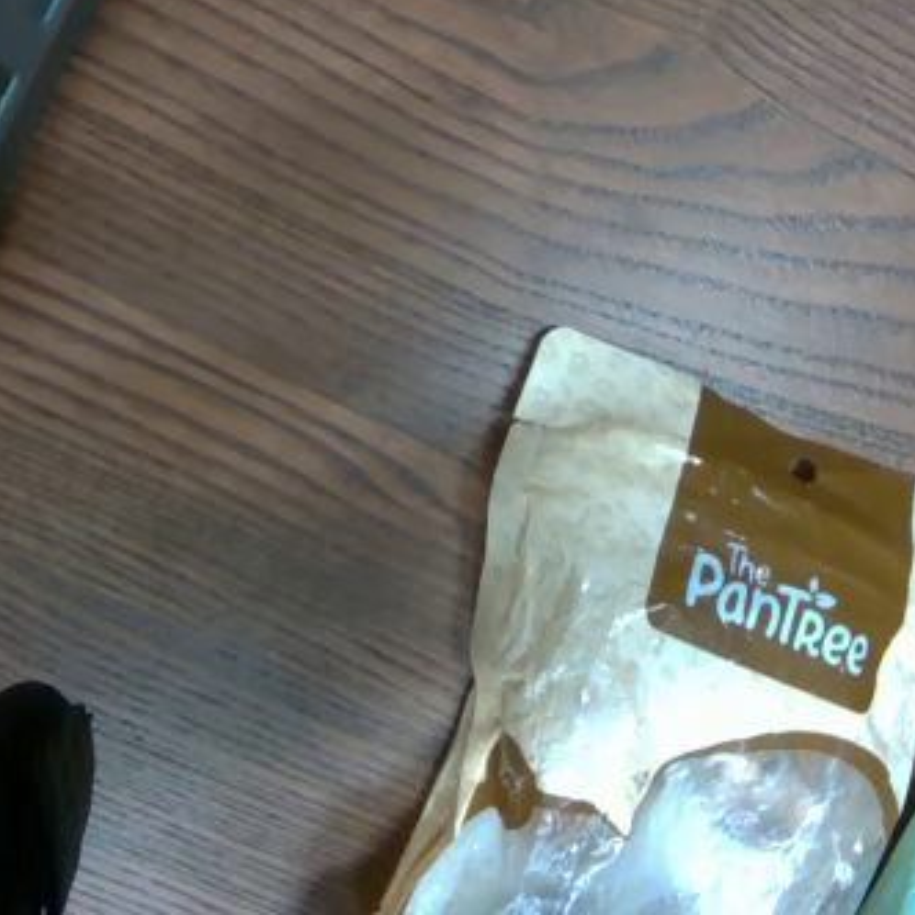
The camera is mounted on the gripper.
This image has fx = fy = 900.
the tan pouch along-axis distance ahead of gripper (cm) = 10.4
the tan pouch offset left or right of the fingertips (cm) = right: 6.0
